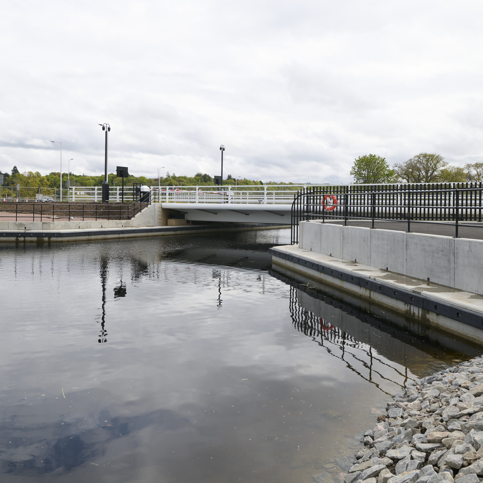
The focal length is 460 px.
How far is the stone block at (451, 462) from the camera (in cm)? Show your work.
Endpoints: (438, 462), (463, 464)
Actual size ≈ 21.9 cm
Size in the image = √((463 − 438)² + (464 − 462)²) = 25 px
Distance = focal length × actual size ÷ size in the image = 460 × 21.9 ÷ 25 = 403.0 cm
